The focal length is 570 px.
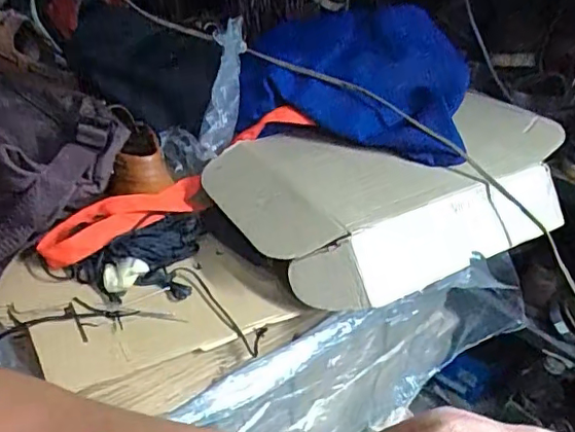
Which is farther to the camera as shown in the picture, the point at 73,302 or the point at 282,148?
the point at 282,148

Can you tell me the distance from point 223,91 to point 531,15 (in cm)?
40.2

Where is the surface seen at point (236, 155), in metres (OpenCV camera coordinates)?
(-0.056, -0.065, 0.618)

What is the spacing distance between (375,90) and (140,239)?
0.302m

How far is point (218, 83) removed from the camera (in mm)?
569

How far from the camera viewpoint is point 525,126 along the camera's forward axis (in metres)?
0.653

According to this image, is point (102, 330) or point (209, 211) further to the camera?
point (209, 211)

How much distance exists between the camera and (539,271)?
2.611ft

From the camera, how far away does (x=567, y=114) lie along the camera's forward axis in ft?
2.407

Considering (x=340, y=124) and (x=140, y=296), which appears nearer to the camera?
(x=140, y=296)

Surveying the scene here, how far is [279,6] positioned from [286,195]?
0.460m

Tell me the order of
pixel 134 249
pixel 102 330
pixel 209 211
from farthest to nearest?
pixel 209 211
pixel 134 249
pixel 102 330

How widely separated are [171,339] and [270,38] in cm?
48.2

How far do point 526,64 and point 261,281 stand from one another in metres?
0.466

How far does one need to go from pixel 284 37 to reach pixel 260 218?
366mm

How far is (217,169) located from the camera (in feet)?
2.012

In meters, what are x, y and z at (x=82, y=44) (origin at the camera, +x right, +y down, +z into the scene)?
(-0.258, -0.216, 0.719)

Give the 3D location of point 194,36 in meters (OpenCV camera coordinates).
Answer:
(-0.101, -0.196, 0.624)

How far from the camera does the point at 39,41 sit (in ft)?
2.597

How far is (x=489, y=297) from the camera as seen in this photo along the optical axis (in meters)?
0.706

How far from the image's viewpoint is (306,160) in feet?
1.959

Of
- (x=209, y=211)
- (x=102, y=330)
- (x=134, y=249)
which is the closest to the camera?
(x=102, y=330)

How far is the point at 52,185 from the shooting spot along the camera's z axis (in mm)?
535
